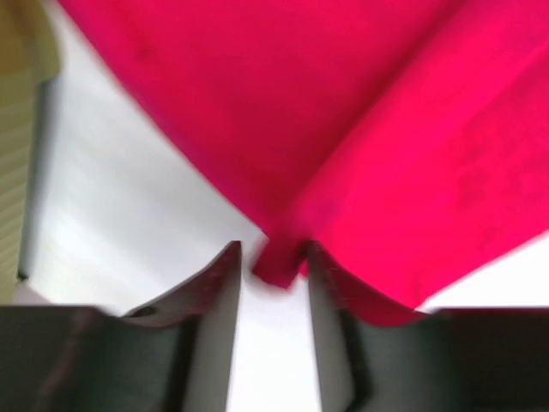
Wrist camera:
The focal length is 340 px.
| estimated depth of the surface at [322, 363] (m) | 0.100 |
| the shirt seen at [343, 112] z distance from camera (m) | 0.155 |
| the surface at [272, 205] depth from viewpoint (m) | 0.195 |
